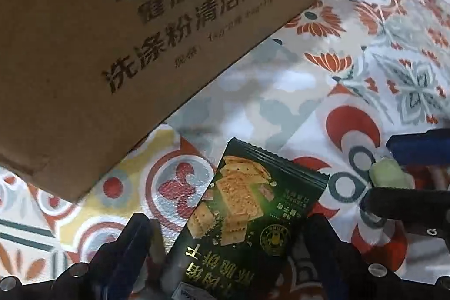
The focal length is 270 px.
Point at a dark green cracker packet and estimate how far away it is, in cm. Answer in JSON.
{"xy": [244, 231], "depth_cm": 11.1}
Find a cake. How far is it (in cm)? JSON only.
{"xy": [390, 173], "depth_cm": 11.6}
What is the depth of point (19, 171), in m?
0.077
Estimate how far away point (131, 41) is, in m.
0.084
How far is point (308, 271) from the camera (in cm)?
11.2
